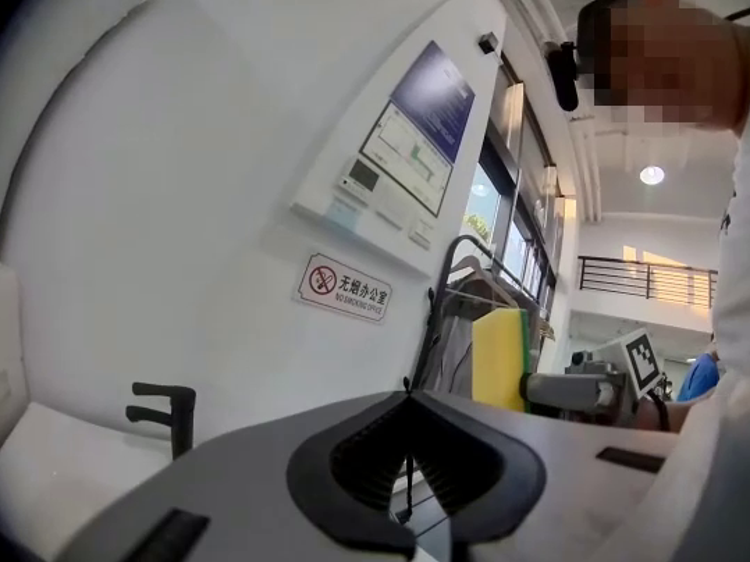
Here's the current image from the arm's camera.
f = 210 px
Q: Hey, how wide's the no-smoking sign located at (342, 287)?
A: 11.4 centimeters.
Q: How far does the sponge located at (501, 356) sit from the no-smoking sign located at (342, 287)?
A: 41.2 centimeters.
